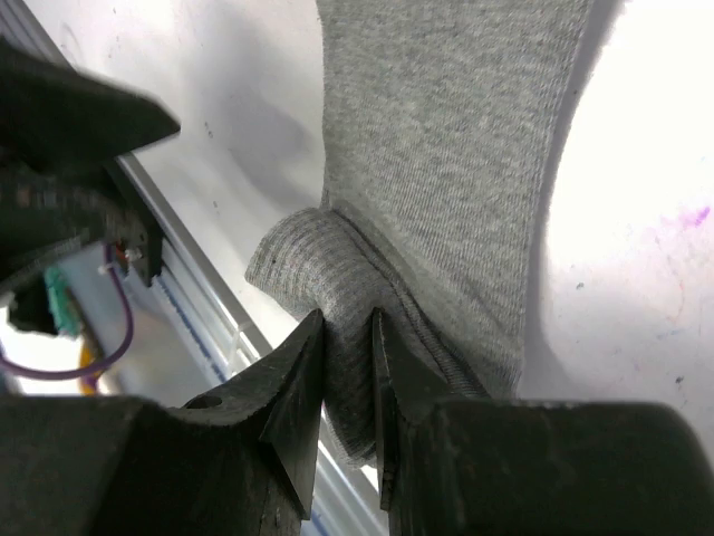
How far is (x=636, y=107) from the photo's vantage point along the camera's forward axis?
0.288 feet

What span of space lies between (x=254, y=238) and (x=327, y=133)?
3.53 inches

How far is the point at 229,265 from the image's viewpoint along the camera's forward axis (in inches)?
9.94

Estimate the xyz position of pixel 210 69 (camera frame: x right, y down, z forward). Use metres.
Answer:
(-0.072, -0.090, 0.200)

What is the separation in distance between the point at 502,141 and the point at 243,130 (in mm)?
128

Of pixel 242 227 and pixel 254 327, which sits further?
pixel 254 327

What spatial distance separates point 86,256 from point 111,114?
48.8 cm

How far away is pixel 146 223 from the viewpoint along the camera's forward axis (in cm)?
31.1

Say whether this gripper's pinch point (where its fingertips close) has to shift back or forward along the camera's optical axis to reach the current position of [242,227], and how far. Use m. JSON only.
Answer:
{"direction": "forward", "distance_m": 0.077}

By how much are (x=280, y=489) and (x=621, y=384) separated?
8.5cm

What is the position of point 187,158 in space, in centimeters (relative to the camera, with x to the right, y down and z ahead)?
(-10.1, -6.1, 24.7)

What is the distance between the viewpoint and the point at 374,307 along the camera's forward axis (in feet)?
0.455

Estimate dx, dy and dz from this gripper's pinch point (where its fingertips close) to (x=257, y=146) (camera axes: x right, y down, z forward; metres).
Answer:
(-0.043, -0.071, 0.043)

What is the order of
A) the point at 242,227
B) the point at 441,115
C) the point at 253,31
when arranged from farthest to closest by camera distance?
the point at 242,227 > the point at 253,31 > the point at 441,115

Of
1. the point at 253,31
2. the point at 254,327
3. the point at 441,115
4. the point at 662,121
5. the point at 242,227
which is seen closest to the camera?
the point at 662,121

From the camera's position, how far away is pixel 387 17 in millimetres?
122

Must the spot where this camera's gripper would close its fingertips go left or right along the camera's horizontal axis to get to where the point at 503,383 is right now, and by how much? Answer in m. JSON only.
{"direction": "right", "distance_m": 0.046}

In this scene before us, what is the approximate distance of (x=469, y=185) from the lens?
11.8cm

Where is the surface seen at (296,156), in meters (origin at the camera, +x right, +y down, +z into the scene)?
(-0.028, -0.043, 0.175)

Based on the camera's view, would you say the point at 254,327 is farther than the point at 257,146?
Yes

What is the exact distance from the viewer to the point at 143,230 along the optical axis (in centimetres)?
31.3

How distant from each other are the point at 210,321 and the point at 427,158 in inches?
8.81

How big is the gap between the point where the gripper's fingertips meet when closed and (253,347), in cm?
13.2

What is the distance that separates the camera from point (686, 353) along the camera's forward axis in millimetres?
95

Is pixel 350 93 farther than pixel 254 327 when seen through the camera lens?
No

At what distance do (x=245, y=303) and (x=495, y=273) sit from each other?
17.1cm

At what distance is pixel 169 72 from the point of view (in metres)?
0.231
